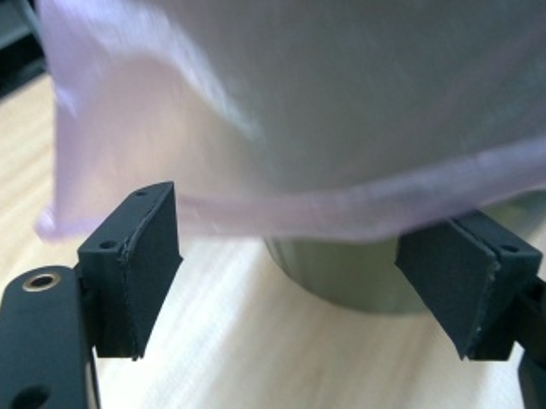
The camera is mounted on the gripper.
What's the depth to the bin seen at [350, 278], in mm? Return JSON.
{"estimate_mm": 181}
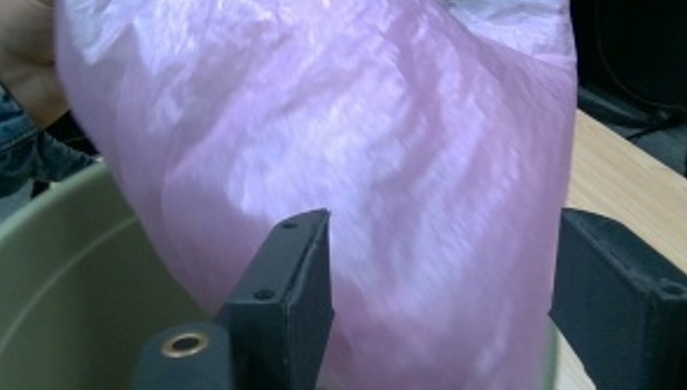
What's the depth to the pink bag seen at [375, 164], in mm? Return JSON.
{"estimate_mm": 114}
